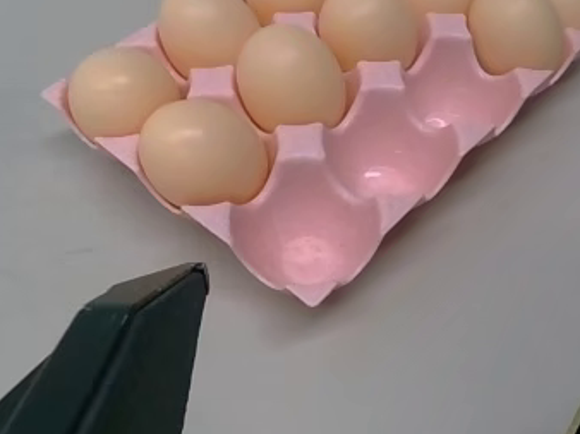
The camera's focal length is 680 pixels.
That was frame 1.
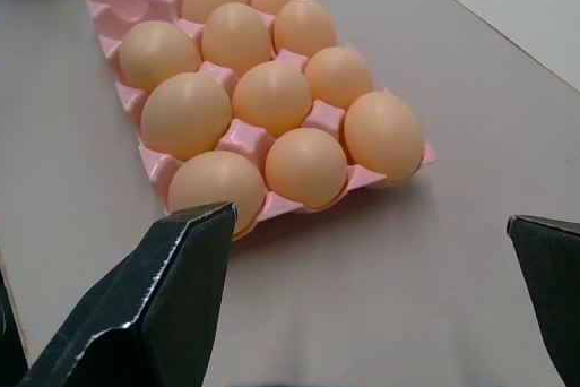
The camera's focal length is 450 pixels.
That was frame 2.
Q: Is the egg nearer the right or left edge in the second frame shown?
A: Right
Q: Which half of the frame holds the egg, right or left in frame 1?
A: Left
